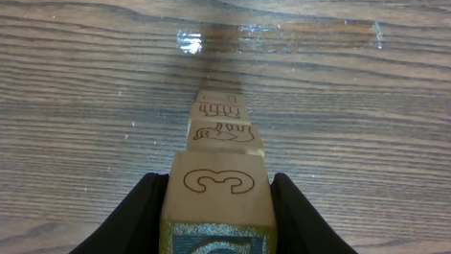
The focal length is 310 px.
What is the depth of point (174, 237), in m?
0.074
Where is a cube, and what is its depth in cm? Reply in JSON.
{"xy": [218, 214], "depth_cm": 7.7}
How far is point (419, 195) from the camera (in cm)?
21.6
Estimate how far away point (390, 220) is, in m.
0.220
